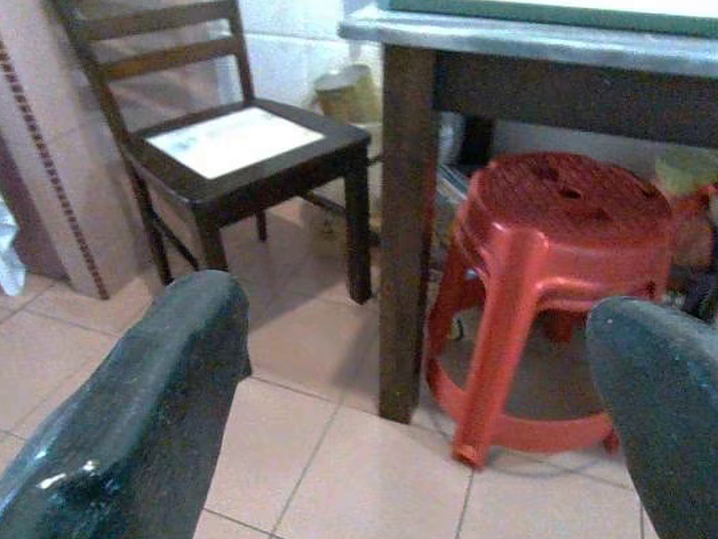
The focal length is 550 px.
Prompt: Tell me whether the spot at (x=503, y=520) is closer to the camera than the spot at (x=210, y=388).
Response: no

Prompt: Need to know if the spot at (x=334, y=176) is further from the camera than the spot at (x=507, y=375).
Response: yes

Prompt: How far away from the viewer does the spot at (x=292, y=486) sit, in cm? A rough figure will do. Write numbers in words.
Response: ninety-four centimetres

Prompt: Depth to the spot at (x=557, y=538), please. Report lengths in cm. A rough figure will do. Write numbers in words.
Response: eighty-five centimetres

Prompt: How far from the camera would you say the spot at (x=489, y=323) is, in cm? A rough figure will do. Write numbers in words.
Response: seventy-nine centimetres

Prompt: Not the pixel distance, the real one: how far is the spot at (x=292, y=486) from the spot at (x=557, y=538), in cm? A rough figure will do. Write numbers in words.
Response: forty-four centimetres

